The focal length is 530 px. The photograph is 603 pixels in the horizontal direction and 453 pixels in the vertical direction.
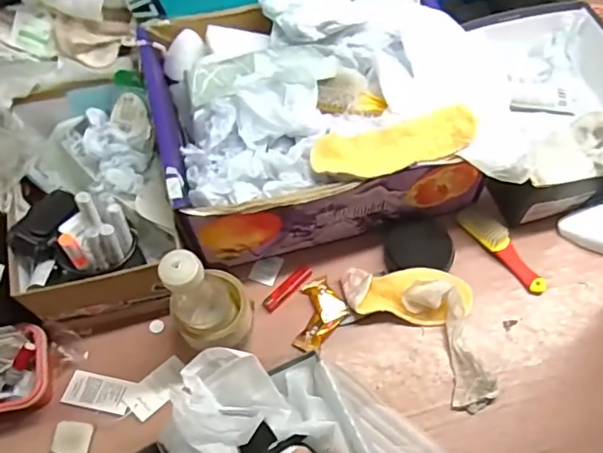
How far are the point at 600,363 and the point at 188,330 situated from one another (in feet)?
1.69

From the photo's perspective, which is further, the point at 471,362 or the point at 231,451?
the point at 471,362

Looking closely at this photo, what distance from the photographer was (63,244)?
0.59m

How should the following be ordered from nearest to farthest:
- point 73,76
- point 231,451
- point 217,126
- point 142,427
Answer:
point 231,451
point 142,427
point 217,126
point 73,76

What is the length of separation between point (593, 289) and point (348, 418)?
40.1 cm

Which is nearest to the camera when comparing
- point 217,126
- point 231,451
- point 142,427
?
point 231,451

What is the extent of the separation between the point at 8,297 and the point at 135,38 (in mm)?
366

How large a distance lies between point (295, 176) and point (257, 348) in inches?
8.65

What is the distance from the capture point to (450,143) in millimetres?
638

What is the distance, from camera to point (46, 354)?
63.9 cm

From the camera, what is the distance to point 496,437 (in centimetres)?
58.8

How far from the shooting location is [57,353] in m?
0.66

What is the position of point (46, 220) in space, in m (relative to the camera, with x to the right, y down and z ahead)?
(-0.303, -0.001, 0.684)

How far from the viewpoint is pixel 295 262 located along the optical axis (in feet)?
2.40

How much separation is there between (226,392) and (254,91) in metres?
0.36

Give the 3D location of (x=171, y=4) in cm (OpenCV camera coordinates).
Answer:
(-16.3, -27.9, 76.4)

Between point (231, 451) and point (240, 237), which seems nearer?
point (231, 451)

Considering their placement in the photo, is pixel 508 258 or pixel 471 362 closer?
pixel 471 362

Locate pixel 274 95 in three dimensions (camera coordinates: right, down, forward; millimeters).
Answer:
(-28, -150, 668)

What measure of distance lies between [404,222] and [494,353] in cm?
21.3

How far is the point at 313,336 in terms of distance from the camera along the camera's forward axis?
66.2 centimetres

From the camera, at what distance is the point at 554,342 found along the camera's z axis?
25.69 inches

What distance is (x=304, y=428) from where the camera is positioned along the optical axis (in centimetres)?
54.4
